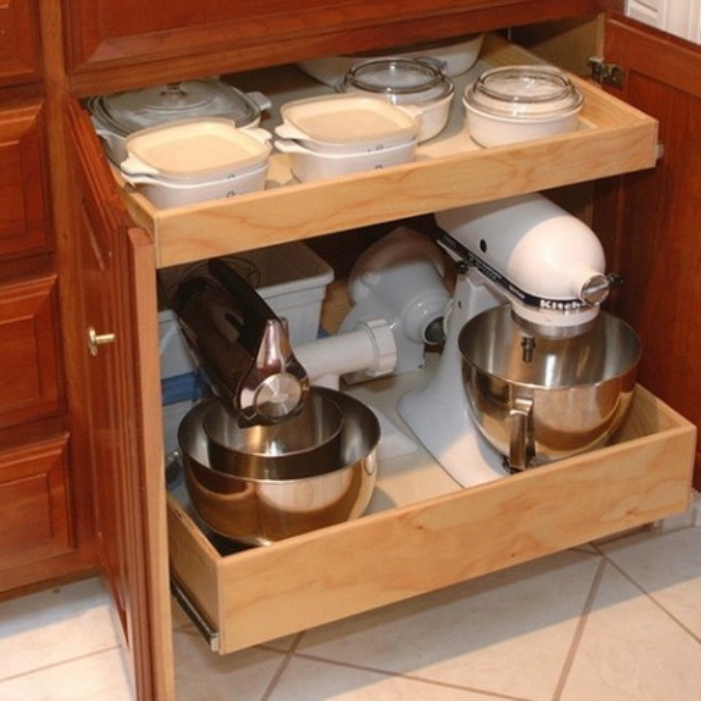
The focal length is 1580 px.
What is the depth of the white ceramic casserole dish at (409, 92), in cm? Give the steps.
Opposite edges: (352, 67), (445, 127)
Physical span ≈ 14.0 cm
Span in the image = √((445 − 352)² + (127 − 67)²) = 111 px
Depth = focal length × physical span / span in the image = 1580 × 14.0 / 111 = 199.3 cm
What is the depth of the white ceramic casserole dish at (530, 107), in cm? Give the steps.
Opposite edges: (464, 118), (582, 96)
Physical span ≈ 14.5 cm
Span in the image = √((582 − 464)² + (118 − 96)²) = 120 px
Depth = focal length × physical span / span in the image = 1580 × 14.5 / 120 = 190.9 cm
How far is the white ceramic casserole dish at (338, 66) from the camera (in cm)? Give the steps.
Opposite edges: (305, 73), (482, 47)
Physical span ≈ 24.1 cm
Span in the image = √((482 − 305)² + (73 − 47)²) = 179 px
Depth = focal length × physical span / span in the image = 1580 × 24.1 / 179 = 212.7 cm
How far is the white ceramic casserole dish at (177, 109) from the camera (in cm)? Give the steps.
Opposite edges: (100, 138), (263, 94)
Physical span ≈ 20.8 cm
Span in the image = √((263 − 100)² + (138 − 94)²) = 169 px
Depth = focal length × physical span / span in the image = 1580 × 20.8 / 169 = 194.5 cm
